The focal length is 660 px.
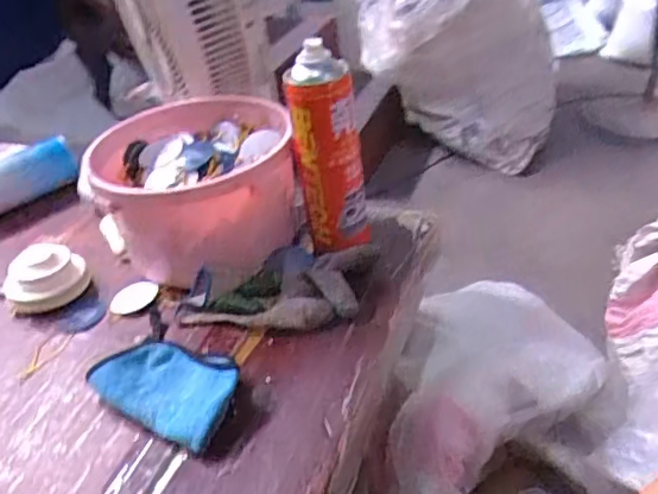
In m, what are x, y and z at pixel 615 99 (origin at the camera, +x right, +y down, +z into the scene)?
(0.915, -0.472, 2.103)

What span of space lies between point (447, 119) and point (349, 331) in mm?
1460

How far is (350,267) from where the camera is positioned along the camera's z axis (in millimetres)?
676

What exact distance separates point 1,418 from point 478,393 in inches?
19.08

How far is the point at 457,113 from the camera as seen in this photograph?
1.954 m

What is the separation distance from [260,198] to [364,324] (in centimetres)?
16.1

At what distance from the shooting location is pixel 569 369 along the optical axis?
762 mm

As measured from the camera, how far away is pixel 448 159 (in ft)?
6.509

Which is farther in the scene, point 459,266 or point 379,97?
point 379,97

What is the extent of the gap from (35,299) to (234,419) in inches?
11.20

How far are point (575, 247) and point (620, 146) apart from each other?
0.404m

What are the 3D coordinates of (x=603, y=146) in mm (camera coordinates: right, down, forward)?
(819, -299, 1963)

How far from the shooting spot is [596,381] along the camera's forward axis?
75.3 centimetres

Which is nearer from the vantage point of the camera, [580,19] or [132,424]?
[132,424]

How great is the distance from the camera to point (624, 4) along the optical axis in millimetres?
2187

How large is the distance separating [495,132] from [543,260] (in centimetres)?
42.3

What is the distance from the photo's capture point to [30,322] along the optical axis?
699 millimetres

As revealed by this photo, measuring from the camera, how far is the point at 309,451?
1.731 ft

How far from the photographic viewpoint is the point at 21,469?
541mm

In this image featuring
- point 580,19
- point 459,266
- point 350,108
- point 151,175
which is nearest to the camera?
point 350,108

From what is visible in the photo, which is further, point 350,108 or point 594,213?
point 594,213

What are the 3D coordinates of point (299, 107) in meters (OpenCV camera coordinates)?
(-0.028, -0.134, 0.634)

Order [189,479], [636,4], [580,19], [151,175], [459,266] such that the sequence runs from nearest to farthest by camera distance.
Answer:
[189,479]
[151,175]
[459,266]
[636,4]
[580,19]
